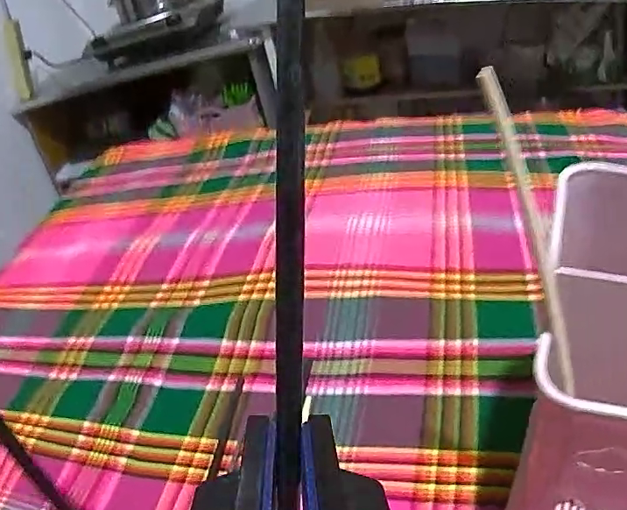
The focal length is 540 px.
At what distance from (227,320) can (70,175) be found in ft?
4.301

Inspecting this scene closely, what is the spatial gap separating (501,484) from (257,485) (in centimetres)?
19.6

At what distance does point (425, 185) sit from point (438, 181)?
1.4cm

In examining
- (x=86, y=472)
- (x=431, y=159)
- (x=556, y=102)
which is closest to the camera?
(x=86, y=472)

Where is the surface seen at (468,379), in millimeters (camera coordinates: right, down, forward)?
(89, 70, 294)

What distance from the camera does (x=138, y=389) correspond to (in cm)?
33.6

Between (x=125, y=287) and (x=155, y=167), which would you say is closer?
(x=125, y=287)

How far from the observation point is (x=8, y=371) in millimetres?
378

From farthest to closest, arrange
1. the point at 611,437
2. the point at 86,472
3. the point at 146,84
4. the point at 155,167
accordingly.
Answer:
the point at 146,84, the point at 155,167, the point at 86,472, the point at 611,437

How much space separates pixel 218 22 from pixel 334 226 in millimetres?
1151

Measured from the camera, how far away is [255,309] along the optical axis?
0.371m

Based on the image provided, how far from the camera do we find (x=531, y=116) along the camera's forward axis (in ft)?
1.817

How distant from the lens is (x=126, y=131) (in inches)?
57.52

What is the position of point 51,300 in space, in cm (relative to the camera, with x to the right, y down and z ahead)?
(-23.5, 3.8, 44.4)

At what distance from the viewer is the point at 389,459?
0.857ft

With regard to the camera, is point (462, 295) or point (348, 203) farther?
point (348, 203)

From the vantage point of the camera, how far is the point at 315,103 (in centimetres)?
155.7

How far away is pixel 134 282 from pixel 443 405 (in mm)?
278

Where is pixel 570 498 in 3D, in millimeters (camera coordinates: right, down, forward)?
(101, 92, 177)

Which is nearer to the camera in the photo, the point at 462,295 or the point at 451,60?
the point at 462,295

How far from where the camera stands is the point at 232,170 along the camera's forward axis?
58.2cm

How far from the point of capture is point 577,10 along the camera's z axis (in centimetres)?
128.1

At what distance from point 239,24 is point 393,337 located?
1085 millimetres
